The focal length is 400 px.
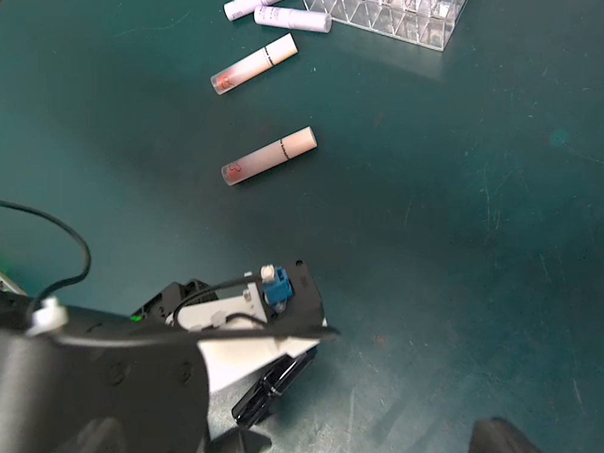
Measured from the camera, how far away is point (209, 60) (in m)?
0.438

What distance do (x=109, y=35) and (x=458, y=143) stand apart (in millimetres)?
434

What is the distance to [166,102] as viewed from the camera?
440mm

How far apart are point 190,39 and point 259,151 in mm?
176

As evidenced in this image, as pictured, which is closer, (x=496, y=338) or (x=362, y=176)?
(x=496, y=338)

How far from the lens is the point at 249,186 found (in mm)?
385

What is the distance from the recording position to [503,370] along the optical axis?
0.965 ft

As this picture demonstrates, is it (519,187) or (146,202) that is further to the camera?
(146,202)

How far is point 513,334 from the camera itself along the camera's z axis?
0.298m

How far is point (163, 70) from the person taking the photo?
453mm

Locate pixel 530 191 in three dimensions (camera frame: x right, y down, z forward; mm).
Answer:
(175, -26, 317)

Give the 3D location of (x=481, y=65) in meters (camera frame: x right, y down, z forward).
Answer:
(0.155, -0.131, 0.352)

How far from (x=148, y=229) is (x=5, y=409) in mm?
319

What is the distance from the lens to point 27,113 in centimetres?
50.0

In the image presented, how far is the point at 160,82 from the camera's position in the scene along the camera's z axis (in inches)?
17.72

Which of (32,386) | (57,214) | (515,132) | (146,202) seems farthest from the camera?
(57,214)

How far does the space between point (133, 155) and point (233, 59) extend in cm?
14.7
